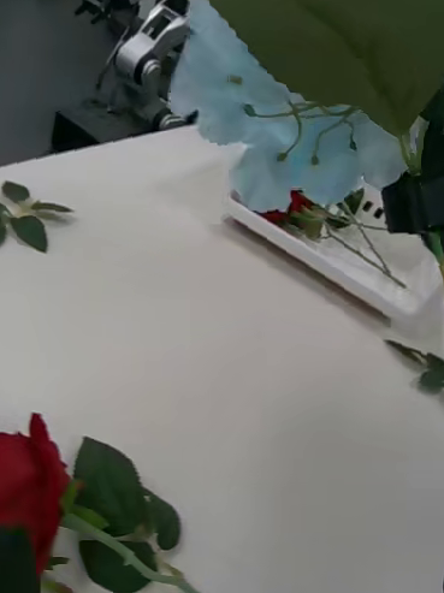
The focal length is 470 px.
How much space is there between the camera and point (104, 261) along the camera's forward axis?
54.0cm

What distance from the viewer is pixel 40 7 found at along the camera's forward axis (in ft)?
13.94

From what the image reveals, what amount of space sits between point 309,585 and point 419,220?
279 millimetres

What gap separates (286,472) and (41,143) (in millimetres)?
2324

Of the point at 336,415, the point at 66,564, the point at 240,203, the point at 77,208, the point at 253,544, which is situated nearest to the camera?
the point at 66,564

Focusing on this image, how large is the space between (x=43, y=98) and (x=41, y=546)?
299.4 cm

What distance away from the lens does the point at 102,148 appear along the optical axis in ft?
2.50

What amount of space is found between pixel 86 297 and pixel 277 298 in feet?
0.85

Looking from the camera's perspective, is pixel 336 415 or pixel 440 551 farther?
pixel 336 415

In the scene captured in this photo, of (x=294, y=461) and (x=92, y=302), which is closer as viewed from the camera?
(x=294, y=461)

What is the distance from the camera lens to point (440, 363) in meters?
0.67

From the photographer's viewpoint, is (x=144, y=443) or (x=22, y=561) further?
(x=144, y=443)

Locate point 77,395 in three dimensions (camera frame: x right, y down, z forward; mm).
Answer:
(-117, 80, 387)

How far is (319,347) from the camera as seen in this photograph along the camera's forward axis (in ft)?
1.92

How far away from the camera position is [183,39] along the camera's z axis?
2.11 m

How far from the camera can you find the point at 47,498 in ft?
0.80

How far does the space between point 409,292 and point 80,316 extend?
550mm

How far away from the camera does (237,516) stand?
0.36 meters

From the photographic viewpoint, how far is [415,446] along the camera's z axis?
51.0cm

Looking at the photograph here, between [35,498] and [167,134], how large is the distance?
81.8cm

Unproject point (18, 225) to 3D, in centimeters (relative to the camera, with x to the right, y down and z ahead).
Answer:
(-21.7, -7.6, 51.6)

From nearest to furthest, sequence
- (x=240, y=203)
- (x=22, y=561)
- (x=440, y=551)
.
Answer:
1. (x=22, y=561)
2. (x=440, y=551)
3. (x=240, y=203)

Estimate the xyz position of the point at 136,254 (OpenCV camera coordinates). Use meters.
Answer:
(-0.103, -0.051, 0.578)
